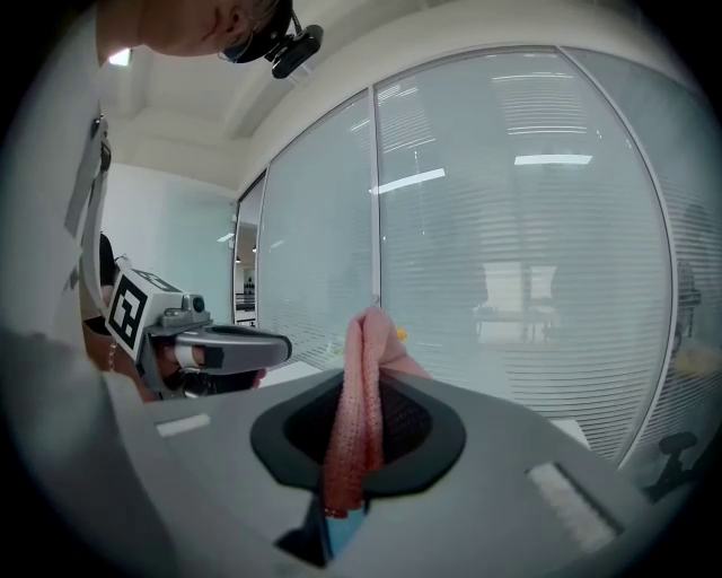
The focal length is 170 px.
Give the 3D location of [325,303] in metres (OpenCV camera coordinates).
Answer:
(-0.202, 0.084, 0.843)

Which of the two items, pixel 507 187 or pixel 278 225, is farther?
pixel 278 225

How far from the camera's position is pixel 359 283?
0.725 meters

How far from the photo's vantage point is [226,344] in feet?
0.365

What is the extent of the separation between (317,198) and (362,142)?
0.389 metres

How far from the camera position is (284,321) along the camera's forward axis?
1063 mm

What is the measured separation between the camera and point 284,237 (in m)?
1.075

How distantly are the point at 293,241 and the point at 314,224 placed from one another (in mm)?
208

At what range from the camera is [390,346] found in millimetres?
122

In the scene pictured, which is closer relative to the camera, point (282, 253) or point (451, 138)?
point (451, 138)

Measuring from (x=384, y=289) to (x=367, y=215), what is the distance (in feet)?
1.085

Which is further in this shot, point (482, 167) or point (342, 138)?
point (342, 138)

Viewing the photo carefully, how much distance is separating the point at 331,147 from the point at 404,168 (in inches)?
23.07

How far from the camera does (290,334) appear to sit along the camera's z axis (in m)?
1.031

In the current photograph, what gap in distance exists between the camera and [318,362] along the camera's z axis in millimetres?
888

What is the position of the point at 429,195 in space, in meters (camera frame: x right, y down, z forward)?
(0.229, -0.327, 0.552)

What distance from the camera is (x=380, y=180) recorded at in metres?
0.661

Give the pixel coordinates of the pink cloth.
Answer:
(357, 390)
